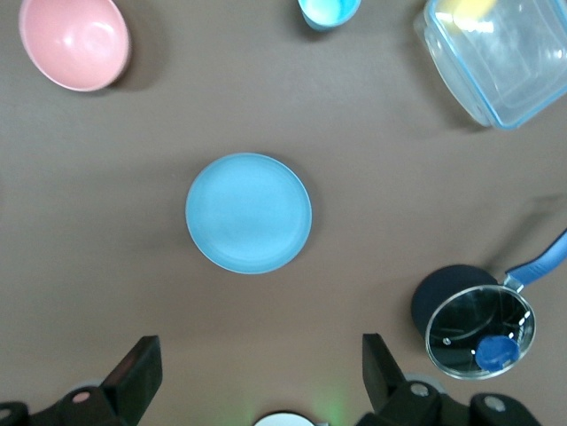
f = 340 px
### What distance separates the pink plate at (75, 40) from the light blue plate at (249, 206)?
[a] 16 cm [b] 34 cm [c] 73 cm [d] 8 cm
[b]

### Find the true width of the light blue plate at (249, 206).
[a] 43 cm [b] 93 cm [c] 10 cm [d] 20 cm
[d]

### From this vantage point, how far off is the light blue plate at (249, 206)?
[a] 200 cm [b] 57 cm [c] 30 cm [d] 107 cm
[b]

